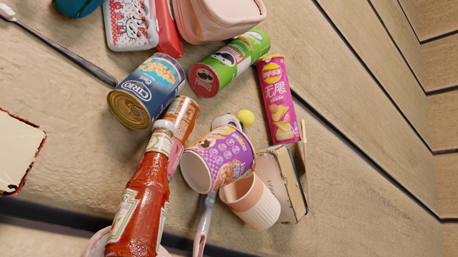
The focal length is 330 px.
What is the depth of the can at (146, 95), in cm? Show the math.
Edge pixels: (117, 119), (180, 64)
True size across the view ≈ 13.1 cm
Size in pixels = sqrt((180 - 117)^2 + (119 - 64)^2) = 84 px
Depth = focal length * true size / size in pixels = 330 * 13.1 / 84 = 51.5 cm
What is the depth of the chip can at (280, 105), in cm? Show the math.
Edge pixels: (268, 55), (287, 143)
True size across the view ≈ 21.7 cm
Size in pixels = sqrt((287 - 268)^2 + (143 - 55)^2) = 90 px
Depth = focal length * true size / size in pixels = 330 * 21.7 / 90 = 79.6 cm
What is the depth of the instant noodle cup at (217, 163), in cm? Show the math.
Edge pixels: (183, 176), (250, 142)
True size across the view ≈ 13.3 cm
Size in pixels = sqrt((250 - 183)^2 + (176 - 142)^2) = 75 px
Depth = focal length * true size / size in pixels = 330 * 13.3 / 75 = 58.5 cm
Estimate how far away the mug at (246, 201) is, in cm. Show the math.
Edge pixels: (233, 182), (273, 225)
True size across the view ≈ 11.7 cm
Size in pixels = sqrt((273 - 233)^2 + (225 - 182)^2) = 59 px
Depth = focal length * true size / size in pixels = 330 * 11.7 / 59 = 65.4 cm
